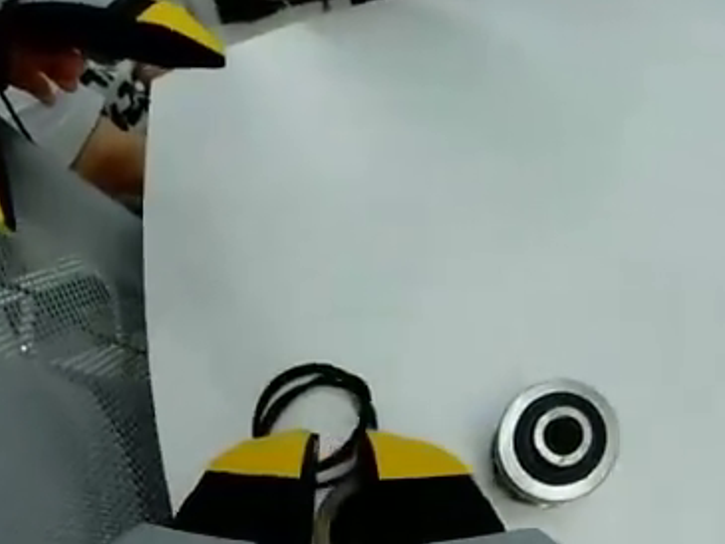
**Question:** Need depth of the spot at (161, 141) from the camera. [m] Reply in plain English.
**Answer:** The picture puts the spot at (161, 141) at a depth of 0.310 m.

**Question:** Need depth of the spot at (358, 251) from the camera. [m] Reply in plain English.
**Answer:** The picture puts the spot at (358, 251) at a depth of 0.200 m.

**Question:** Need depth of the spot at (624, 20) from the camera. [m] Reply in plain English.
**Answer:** The picture puts the spot at (624, 20) at a depth of 0.356 m.

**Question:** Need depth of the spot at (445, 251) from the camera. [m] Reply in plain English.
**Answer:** The picture puts the spot at (445, 251) at a depth of 0.192 m.

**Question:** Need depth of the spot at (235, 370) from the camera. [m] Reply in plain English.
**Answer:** The picture puts the spot at (235, 370) at a depth of 0.169 m.

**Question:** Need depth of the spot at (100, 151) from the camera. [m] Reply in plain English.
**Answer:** The picture puts the spot at (100, 151) at a depth of 0.456 m.

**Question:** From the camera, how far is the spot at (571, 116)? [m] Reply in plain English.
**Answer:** In camera coordinates, the spot at (571, 116) has a depth of 0.245 m.

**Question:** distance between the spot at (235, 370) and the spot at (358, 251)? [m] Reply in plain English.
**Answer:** The straight-line distance between the spot at (235, 370) and the spot at (358, 251) is 0.080 m.

